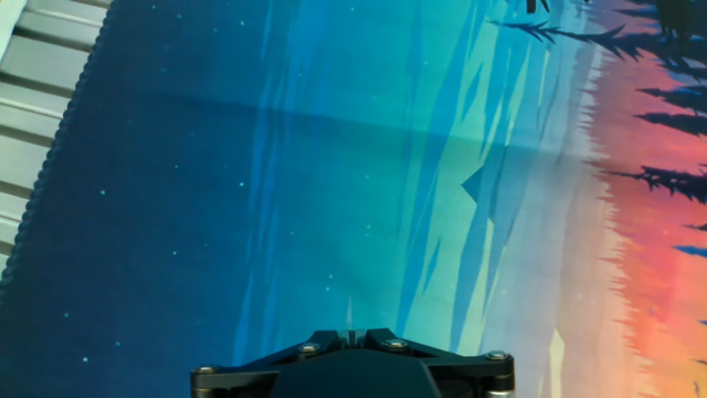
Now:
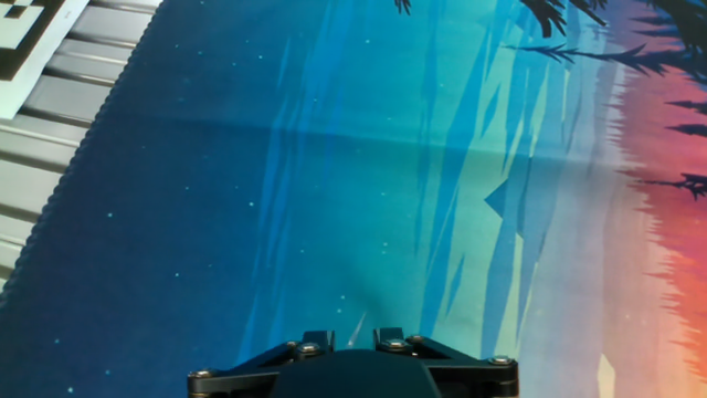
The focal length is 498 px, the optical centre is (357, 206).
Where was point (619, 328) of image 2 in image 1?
[571, 307]
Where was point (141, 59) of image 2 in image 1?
[118, 21]
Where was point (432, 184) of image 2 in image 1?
[413, 168]
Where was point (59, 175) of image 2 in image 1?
[46, 149]
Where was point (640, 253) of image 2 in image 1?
[596, 240]
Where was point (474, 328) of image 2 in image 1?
[447, 306]
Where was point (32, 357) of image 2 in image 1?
[44, 332]
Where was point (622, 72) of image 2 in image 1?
[599, 55]
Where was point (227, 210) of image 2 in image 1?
[217, 191]
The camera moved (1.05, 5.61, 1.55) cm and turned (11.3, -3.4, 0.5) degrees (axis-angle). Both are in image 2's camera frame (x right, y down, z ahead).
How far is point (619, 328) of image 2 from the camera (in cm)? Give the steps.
In image 1: (571, 307)
Lens distortion: small
Corrected for the turn = (571, 307) rotated by (-11.3, 3.4, -0.5) degrees = (624, 417)
Disparity in y = 417 - 328 = 89 px
Pixels from centre = 417 - 206 = 211 px
Depth = (focal length · move down - pixels from centre · move ahead) / disparity = (498 · 5.61 - 211 · 1.55) / 89 = (2793.78 - 327.05) / 89 = 2466.73 / 89 = 27.7 cm
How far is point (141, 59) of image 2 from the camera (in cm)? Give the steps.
In image 1: (118, 21)
Lens distortion: small
Corrected for the turn = (118, 21) rotated by (-11.3, 3.4, -0.5) degrees = (163, 131)
Disparity in y = 131 - 59 = 72 px
Pixels from centre = 131 - 206 = -75 px
Depth = (focal length · move down - pixels from centre · move ahead) / disparity = (498 · 5.61 - (-75) · 1.55) / 72 = (2793.78 - (-116.25)) / 72 = 2910.03 / 72 = 40.4 cm
